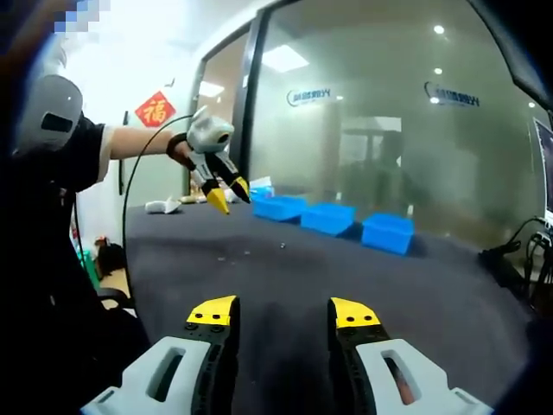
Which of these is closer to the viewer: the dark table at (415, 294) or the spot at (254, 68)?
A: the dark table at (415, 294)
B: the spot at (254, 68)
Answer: A
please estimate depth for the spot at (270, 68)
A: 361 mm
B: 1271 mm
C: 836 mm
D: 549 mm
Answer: C
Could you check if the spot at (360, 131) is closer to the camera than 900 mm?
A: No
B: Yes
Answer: B
